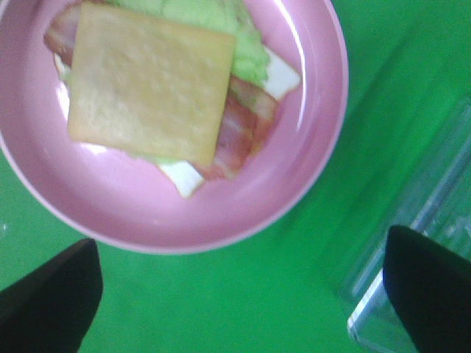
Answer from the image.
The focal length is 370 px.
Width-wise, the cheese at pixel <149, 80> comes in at ninety-two millimetres.
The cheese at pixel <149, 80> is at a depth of two hundred twenty-three millimetres.
